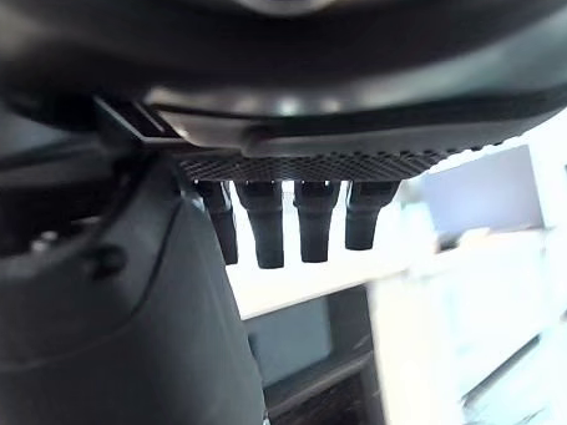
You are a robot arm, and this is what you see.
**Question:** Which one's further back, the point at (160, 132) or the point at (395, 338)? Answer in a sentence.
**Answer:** Of the point at (160, 132) and the point at (395, 338), the more remote from the camera is the point at (395, 338).

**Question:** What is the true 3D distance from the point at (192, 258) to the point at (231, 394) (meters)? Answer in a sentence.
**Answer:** The vector from the point at (192, 258) to the point at (231, 394) has a length of 0.03 m.

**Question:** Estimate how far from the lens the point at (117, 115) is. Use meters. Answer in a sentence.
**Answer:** The camera sees the point at (117, 115) at a depth of 0.06 m.

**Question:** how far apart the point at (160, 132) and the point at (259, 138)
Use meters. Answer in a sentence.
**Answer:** The actual distance between the point at (160, 132) and the point at (259, 138) is close to 0.02 m.

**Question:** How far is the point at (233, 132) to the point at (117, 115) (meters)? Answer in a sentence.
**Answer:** Between the point at (233, 132) and the point at (117, 115), the distance is 0.02 m.

